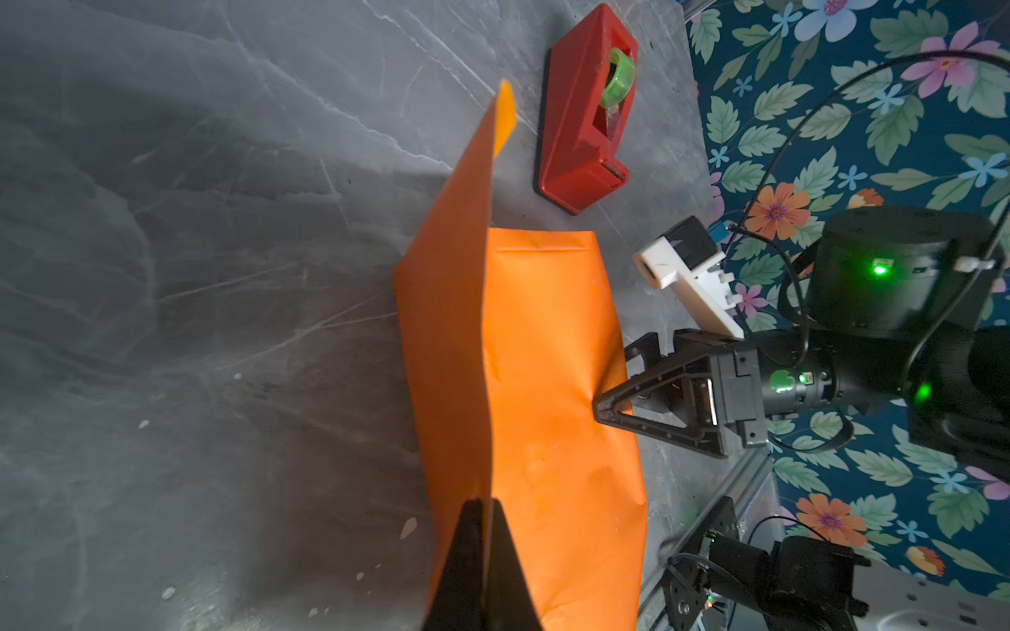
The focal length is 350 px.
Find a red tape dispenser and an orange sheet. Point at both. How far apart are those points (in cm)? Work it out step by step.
Red tape dispenser: at (594, 58), depth ≈ 30.7 cm
Orange sheet: at (573, 496), depth ≈ 22.3 cm
Difference in the image plane ≈ 32.1 cm
Depth difference = 30.7 - 22.3 = 8.4 cm
Total distance = √(difference in the image plane² + depth difference²) = √(32.1² + 8.4²) = 33.2 cm
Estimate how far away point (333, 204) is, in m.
0.222
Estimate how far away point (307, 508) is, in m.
0.199
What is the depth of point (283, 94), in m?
0.210
